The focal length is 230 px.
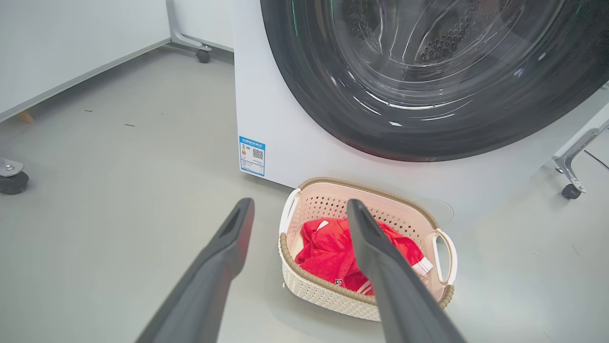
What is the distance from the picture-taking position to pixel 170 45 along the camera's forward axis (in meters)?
0.95

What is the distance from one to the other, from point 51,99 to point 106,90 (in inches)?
5.20

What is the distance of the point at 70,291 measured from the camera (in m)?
0.34

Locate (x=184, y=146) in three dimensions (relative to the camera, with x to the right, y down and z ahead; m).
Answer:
(-0.314, -0.051, 0.603)

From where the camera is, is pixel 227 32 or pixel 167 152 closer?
pixel 167 152

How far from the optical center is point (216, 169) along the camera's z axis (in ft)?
1.89

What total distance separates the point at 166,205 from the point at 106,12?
2.090ft

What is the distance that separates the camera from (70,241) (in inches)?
15.24

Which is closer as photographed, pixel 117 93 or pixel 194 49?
pixel 117 93

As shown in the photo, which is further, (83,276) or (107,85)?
(107,85)

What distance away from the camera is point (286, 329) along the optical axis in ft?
1.28

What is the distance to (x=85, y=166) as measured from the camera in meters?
0.49

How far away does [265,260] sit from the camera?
0.46 metres

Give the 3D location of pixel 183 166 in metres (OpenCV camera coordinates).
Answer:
(-0.293, 0.001, 0.561)

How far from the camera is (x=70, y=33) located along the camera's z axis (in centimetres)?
58.3

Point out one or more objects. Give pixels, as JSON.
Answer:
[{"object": "washing machine door", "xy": [419, 71]}]

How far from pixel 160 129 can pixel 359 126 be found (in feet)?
1.77

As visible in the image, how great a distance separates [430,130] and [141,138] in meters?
0.65
